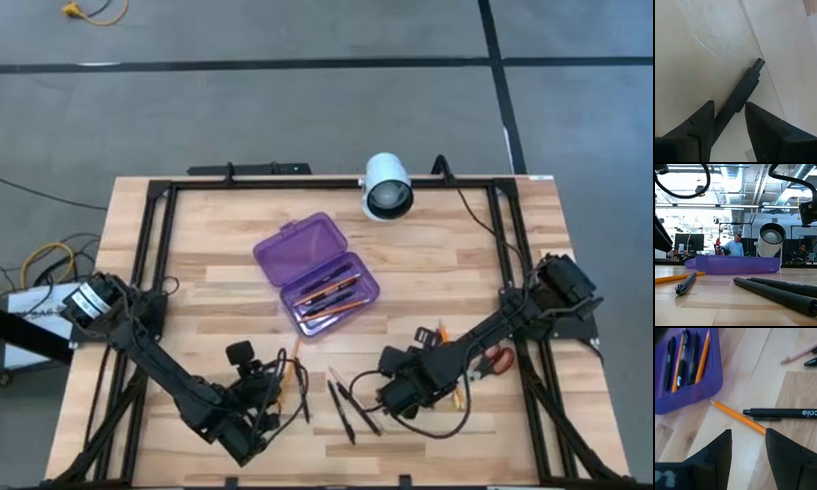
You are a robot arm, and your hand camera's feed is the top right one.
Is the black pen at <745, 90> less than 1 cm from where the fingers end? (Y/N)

N

